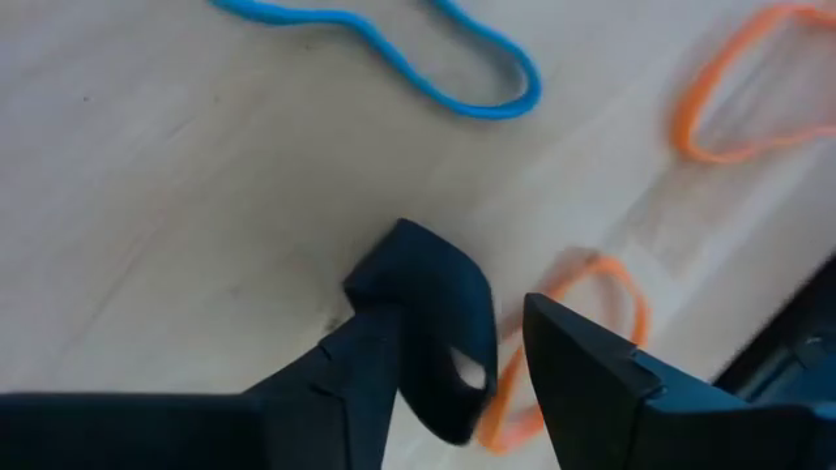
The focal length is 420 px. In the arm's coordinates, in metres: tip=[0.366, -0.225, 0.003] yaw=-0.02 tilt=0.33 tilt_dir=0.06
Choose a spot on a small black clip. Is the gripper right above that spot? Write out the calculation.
Small black clip: at (434, 320)
Spot straight below the gripper: (460, 312)
Offset right in the image: about -0.009 m
Offset up in the image: about 0.002 m
Image right, in the arm's axes = (cos(yaw), sin(yaw)) = (cos(-0.02), sin(-0.02)) = (1.000, -0.020)
Image up, in the arm's axes = (-sin(yaw), cos(yaw)) = (0.020, 1.000)
Move = offset right * image right + offset up * image up = -0.009 * (1.000, -0.020) + 0.002 * (0.020, 1.000) = (-0.009, 0.002) m
Goal = tip + move = (0.366, -0.225) + (-0.009, 0.002) = (0.357, -0.223) m
Length of the move = sqrt((-0.009)^2 + 0.002^2) = 0.009 m
Lined up (within 0.02 m)? 0.009 < 0.02, so yes
